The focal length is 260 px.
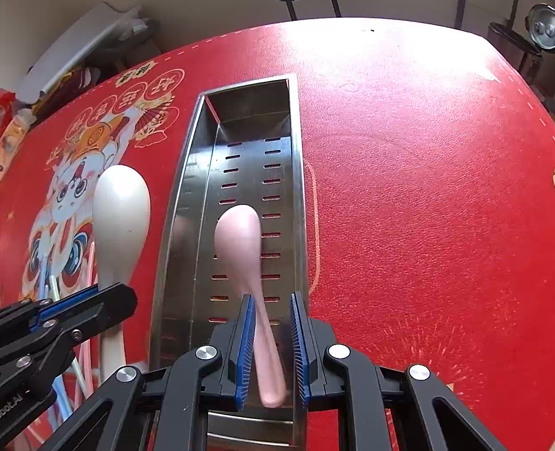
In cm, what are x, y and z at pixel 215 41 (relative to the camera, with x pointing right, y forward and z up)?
(-10.8, 37.6, 33.7)

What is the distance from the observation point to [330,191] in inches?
7.97

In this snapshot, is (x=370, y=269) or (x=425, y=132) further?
(x=425, y=132)

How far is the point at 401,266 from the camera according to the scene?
167 mm

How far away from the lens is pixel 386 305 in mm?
158

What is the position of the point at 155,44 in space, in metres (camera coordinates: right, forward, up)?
(-0.565, 0.916, 0.878)

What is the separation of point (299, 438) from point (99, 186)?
17.1cm

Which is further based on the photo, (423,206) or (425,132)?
(425,132)

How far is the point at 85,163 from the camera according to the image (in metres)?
0.30

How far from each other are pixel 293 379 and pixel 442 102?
0.31m

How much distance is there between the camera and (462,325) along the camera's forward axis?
0.458 feet

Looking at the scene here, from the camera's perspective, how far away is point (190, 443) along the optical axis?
0.04m

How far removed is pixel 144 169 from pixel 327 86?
0.23m

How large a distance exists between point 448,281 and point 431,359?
5.7 cm

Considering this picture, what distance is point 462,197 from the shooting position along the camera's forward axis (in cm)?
17.9

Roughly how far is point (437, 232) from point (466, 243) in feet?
0.09

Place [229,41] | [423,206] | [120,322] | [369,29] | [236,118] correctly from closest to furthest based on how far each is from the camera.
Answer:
[120,322] → [423,206] → [236,118] → [369,29] → [229,41]

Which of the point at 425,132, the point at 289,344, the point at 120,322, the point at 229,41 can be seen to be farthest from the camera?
the point at 229,41

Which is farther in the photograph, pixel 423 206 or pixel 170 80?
pixel 170 80

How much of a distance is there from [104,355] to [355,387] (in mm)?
124

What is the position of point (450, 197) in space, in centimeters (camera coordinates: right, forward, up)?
(14.3, 18.0, 2.5)

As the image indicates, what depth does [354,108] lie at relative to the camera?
9.36 inches

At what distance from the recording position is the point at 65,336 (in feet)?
0.24
